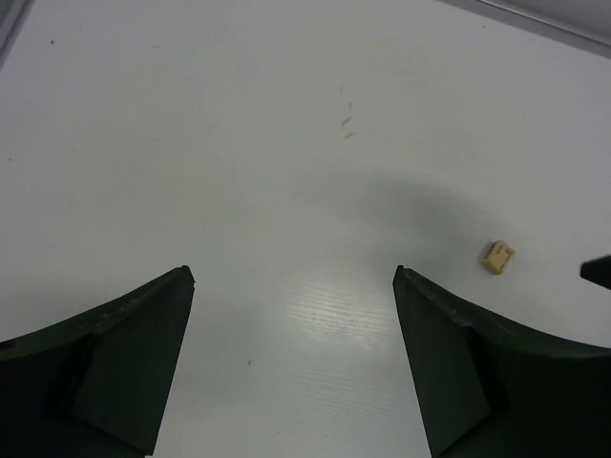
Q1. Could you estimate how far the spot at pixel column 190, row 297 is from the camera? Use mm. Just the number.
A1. 152

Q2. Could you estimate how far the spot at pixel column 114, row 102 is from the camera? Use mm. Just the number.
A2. 380

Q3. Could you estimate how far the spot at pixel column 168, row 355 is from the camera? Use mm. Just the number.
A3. 124

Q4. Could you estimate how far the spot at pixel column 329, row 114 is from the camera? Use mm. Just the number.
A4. 422

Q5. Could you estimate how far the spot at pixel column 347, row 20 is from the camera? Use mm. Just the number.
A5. 459

